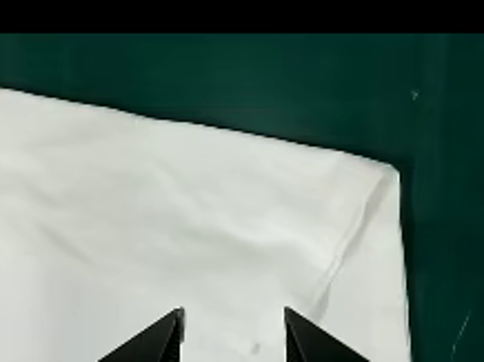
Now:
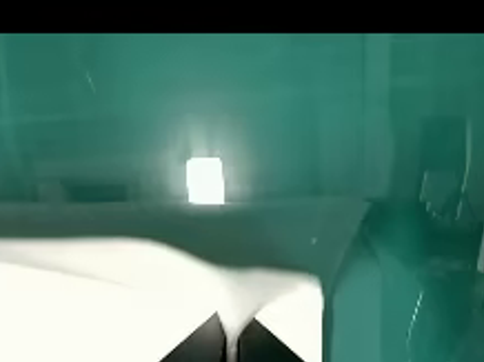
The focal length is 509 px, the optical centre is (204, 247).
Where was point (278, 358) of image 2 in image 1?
on the gripper
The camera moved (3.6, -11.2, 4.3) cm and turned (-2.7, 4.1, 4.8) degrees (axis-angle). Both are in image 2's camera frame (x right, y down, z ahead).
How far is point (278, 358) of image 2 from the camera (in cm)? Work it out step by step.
In image 1: it moves with the camera, so can't triangulate
Depth ≈ 12.9 cm
